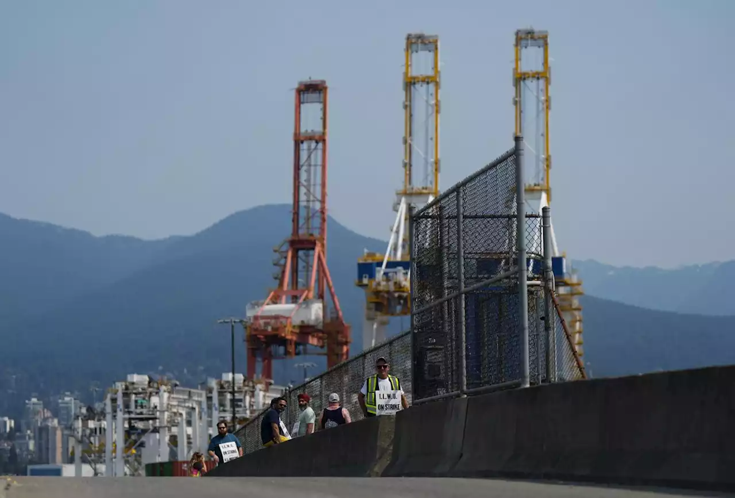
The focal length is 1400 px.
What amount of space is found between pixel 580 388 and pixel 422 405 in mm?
3946

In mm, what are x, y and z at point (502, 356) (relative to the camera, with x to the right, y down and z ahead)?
(1151, 911, 11930)

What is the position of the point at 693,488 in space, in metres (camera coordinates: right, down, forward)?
(1.98, 1.45, 8.50)

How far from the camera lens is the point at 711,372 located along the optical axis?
832 centimetres

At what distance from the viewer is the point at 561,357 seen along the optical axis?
43.1ft

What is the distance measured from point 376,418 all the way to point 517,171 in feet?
13.6

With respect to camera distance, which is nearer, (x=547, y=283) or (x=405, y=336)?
(x=547, y=283)

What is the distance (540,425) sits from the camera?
10516mm

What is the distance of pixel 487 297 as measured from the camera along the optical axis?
12203 mm

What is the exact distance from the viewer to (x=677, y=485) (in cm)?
867

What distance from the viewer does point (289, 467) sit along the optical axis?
691 inches

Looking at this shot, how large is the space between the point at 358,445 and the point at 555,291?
9.16 feet

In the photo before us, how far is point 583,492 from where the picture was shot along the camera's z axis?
905cm

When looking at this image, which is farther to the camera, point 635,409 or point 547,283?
point 547,283

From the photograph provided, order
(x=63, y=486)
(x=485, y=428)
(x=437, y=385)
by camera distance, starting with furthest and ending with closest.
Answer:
(x=437, y=385)
(x=485, y=428)
(x=63, y=486)

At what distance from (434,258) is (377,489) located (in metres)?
4.28

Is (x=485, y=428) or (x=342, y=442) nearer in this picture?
(x=485, y=428)

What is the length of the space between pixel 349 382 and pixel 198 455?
3.34 metres

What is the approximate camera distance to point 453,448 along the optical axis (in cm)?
1245

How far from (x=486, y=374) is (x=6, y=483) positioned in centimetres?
460

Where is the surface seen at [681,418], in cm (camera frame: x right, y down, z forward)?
(193, 104, 861)

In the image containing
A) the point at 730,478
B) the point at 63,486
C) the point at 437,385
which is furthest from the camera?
the point at 437,385

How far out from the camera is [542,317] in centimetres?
1206
